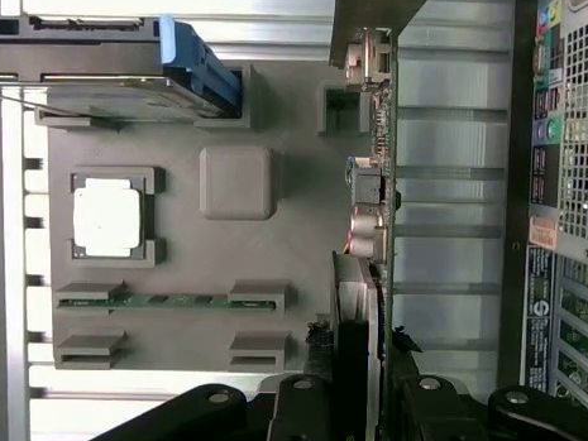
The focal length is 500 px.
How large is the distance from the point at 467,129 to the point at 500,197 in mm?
52

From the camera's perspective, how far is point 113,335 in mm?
349

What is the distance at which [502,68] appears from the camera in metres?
0.320

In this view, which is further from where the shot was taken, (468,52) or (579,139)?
(468,52)

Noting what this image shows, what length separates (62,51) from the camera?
0.183 meters

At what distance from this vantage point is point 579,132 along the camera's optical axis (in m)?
0.250

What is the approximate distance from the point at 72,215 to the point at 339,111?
18.8cm

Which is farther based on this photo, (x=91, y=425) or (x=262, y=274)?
(x=91, y=425)

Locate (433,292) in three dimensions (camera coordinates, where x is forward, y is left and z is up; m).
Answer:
(0.340, -0.096, -0.050)

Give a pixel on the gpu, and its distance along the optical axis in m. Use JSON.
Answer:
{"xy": [376, 202], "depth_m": 0.142}

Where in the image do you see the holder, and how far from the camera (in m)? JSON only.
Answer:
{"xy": [235, 182], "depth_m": 0.193}

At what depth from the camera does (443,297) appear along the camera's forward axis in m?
0.340

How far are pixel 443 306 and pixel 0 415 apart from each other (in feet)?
1.047

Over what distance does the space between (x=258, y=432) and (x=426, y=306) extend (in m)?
0.261

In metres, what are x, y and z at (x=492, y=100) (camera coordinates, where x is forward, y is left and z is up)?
(0.322, -0.134, 0.081)

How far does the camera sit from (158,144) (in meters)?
0.334

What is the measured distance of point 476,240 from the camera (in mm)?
334

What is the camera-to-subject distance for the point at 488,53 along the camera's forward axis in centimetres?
31.9
